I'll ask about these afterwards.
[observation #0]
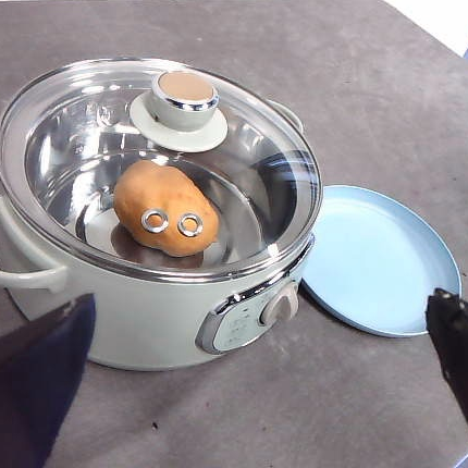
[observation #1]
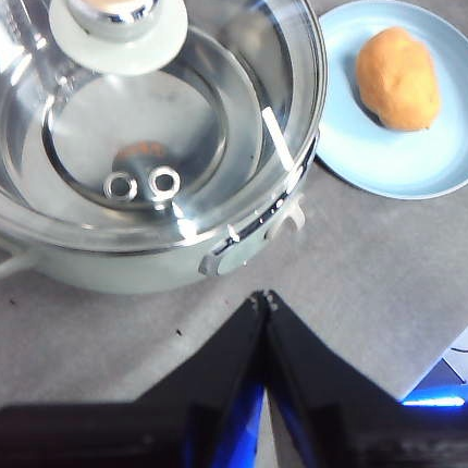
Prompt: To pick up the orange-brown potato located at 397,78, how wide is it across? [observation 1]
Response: 65 mm.

